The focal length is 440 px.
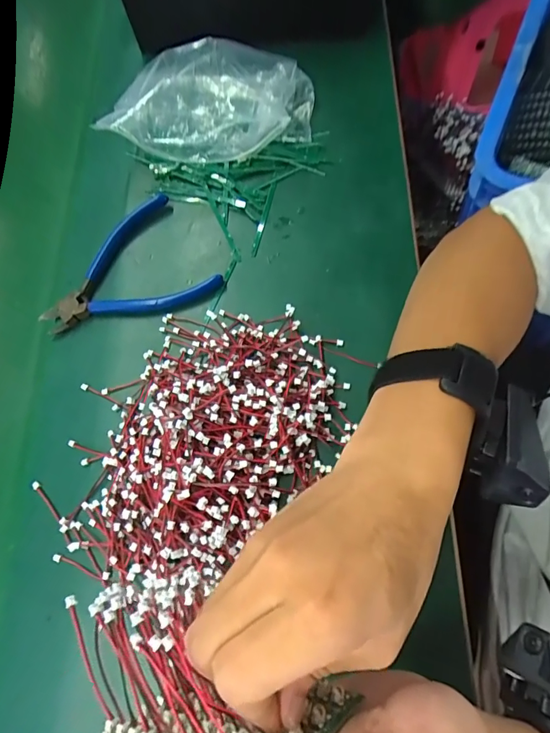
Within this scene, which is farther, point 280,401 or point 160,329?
point 160,329

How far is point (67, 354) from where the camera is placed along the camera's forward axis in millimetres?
351

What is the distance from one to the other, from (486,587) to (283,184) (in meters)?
0.398

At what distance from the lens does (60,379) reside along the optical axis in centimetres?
34.5

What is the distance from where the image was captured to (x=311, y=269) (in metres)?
0.361

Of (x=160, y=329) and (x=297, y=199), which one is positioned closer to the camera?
(x=160, y=329)

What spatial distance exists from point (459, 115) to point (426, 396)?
2.626ft

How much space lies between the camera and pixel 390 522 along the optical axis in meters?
0.181

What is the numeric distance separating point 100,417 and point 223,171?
0.771 feet

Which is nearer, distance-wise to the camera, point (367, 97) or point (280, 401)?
point (280, 401)

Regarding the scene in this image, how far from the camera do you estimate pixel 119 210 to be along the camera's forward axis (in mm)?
410

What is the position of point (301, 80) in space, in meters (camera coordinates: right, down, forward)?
(0.024, -0.263, 0.405)

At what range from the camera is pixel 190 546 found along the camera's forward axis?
27.5 centimetres

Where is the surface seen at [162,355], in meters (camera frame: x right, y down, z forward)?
(-0.088, -0.009, 0.342)

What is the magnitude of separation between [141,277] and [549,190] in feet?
0.985

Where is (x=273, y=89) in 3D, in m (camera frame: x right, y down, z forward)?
(-0.001, -0.253, 0.401)

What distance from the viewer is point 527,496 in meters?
0.228

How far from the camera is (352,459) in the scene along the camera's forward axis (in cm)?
21.6

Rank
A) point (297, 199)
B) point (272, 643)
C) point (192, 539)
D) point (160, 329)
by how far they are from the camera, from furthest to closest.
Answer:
point (297, 199)
point (160, 329)
point (192, 539)
point (272, 643)

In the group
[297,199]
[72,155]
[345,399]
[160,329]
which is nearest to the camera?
[345,399]

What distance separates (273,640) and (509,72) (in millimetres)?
585

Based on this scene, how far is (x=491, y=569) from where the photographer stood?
1.256 ft

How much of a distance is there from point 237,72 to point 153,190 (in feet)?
0.442
